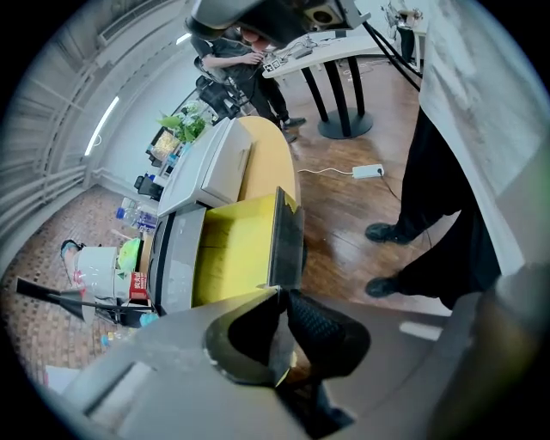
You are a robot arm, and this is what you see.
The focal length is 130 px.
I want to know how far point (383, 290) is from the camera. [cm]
~56.2 centimeters

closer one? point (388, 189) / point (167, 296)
point (167, 296)

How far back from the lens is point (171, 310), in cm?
~15.3 centimeters

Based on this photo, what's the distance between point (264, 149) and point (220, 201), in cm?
~13.5 centimeters

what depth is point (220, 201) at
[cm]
~19.4 centimeters

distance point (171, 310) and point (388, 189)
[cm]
~117.0 centimeters

